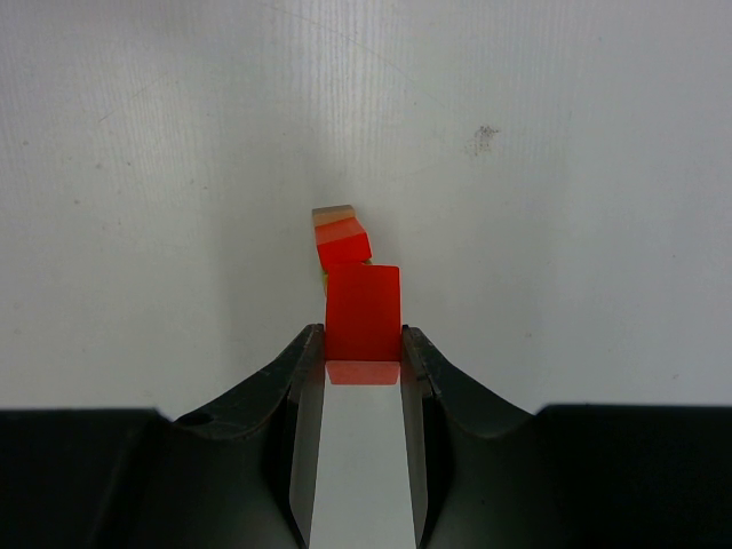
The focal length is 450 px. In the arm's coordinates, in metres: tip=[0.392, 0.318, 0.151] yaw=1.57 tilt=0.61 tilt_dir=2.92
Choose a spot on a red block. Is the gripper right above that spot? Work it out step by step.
Red block: pixel (363, 310)
Going straight down, the gripper lands at: (362, 335)
Gap right in the image ~ 0.001 m
Gap up in the image ~ 0.008 m
Image right, in the arm's axes = (cos(yaw), sin(yaw)) = (cos(1.57), sin(1.57)) = (0.001, 1.000)
Image up, in the arm's axes = (-sin(yaw), cos(yaw)) = (-1.000, 0.001)
Move = gap right * image right + gap up * image up = 0.001 * (0.001, 1.000) + 0.008 * (-1.000, 0.001) = (-0.008, 0.001) m
Target = tip + move = (0.392, 0.318) + (-0.008, 0.001) = (0.384, 0.319) m
Distance to move = sqrt((-0.008)**2 + 0.001**2) = 0.008 m
Lined up (within 0.02 m)? 0.008 < 0.02, so yes
